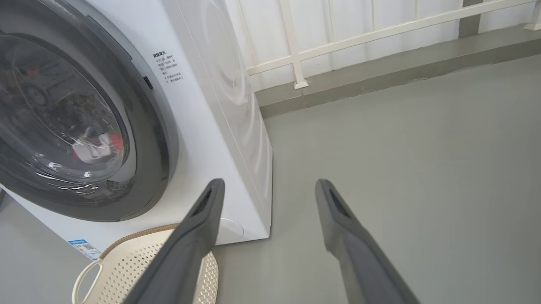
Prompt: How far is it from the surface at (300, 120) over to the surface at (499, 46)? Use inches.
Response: 36.6

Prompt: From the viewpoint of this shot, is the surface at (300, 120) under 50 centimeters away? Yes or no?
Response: No.

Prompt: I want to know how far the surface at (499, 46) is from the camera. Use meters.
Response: 0.992

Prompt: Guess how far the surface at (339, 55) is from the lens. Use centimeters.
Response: 128.3

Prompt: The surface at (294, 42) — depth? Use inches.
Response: 44.1

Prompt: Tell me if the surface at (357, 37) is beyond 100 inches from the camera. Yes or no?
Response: No.

